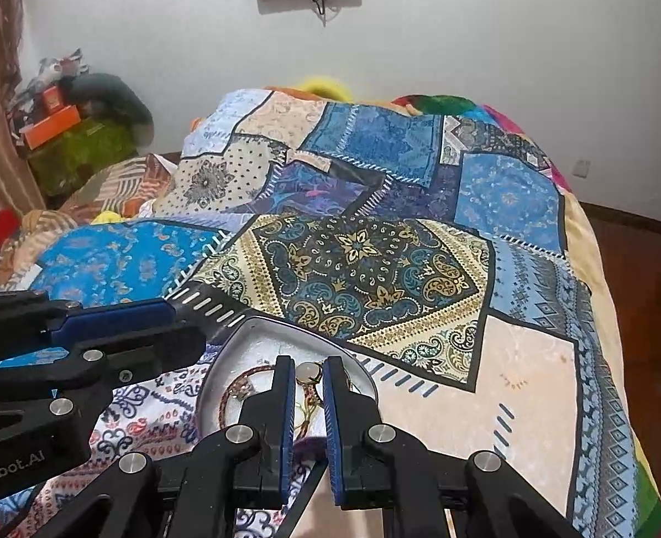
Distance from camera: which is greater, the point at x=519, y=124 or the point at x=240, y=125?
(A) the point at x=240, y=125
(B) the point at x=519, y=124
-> (B) the point at x=519, y=124
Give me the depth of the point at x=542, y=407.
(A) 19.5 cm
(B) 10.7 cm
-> (A) 19.5 cm
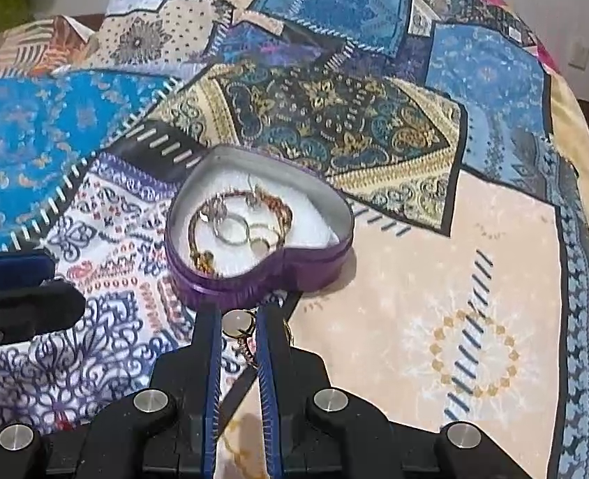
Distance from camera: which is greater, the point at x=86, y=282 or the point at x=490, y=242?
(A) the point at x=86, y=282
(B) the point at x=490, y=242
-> (B) the point at x=490, y=242
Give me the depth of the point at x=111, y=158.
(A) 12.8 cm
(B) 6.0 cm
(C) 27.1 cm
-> (C) 27.1 cm
